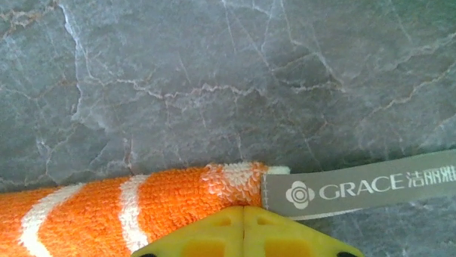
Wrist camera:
If the robot shifts sideways to the camera's left, does it go toward or away from the orange towel at (69, 236)?
Answer:
toward
If you stood beside the camera facing the same way as the lens, which side is the orange towel at (69, 236) on, left or right?
Answer:
left
